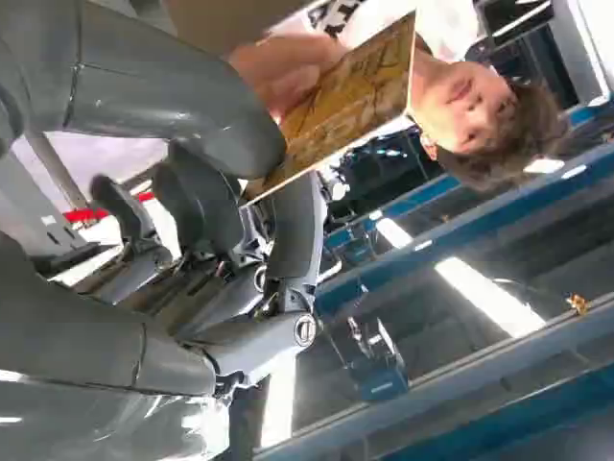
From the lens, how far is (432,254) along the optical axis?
467.3cm

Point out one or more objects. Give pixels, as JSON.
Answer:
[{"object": "card", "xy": [344, 101]}]

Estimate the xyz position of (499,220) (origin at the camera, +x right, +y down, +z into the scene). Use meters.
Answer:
(2.034, -0.107, 4.554)

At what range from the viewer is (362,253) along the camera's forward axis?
4.997 meters

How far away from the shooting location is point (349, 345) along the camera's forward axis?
237.6 cm

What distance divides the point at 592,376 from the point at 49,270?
2310 millimetres

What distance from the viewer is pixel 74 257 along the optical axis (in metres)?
1.268

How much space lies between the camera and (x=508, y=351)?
2308 millimetres

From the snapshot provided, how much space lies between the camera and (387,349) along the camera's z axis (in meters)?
2.281

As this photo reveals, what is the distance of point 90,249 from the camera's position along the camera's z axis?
1373mm

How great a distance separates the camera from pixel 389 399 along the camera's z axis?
238.8 cm

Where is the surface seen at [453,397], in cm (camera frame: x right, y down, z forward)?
(81.8, 93.9, 238.1)
